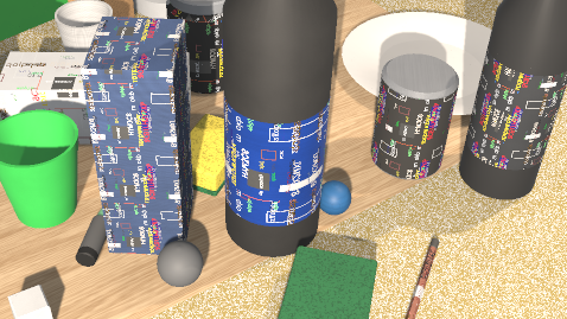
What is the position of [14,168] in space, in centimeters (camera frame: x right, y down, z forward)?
(-22.9, 0.8, 65.1)

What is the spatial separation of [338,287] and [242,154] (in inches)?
5.33

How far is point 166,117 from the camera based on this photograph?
23.32 inches

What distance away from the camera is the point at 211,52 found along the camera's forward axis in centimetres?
84.0

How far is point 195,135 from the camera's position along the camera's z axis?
78.2 cm

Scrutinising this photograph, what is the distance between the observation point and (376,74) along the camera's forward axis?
91.3 centimetres

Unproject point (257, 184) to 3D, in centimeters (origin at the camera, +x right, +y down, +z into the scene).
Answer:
(-2.2, 2.1, 64.4)

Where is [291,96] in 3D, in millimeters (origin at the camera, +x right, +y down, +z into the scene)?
(6, -48, 583)

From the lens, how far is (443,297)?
0.677 meters

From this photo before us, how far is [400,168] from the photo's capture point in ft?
2.537

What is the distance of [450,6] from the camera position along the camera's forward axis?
41.65 inches

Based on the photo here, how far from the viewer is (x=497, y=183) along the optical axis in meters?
0.757

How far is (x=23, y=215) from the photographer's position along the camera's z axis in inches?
27.76
